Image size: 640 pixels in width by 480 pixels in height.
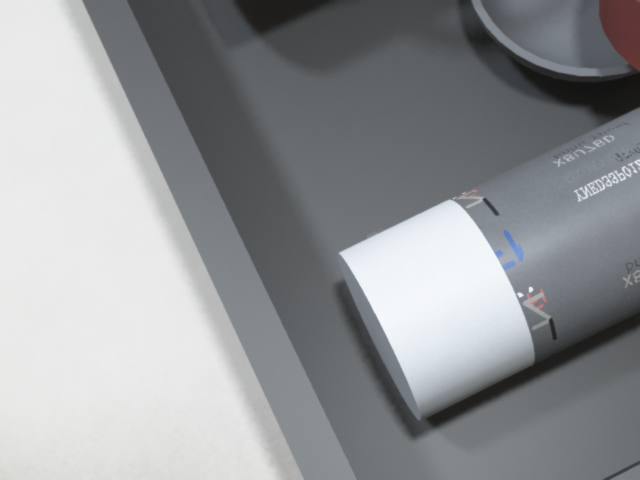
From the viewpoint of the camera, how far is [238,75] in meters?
0.397

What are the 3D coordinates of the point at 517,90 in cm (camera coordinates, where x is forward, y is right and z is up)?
(38.6, 7.5, 5.7)

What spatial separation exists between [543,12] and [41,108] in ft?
0.652

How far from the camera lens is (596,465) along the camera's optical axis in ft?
1.124

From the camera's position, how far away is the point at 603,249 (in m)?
0.306

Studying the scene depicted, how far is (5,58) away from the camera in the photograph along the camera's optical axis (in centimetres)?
41.1

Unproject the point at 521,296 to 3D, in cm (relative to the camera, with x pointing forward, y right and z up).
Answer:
(30.4, 6.0, -1.7)

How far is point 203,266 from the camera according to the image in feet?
1.240

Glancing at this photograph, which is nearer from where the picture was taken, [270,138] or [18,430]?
[18,430]

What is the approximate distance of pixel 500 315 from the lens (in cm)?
30.4

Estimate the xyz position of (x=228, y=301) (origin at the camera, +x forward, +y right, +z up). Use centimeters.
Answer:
(29.5, -2.6, -1.8)

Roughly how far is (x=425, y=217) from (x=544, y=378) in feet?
0.251

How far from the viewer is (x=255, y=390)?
14.26 inches

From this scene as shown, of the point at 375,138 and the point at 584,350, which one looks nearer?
the point at 584,350

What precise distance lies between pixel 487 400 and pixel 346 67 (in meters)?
0.138

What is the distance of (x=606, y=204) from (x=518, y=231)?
2.8 cm

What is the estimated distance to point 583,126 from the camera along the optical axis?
14.96 inches

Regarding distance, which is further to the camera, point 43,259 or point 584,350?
point 43,259

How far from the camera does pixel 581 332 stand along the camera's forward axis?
12.52 inches

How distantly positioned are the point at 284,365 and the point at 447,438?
0.088m

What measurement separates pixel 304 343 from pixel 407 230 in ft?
0.220
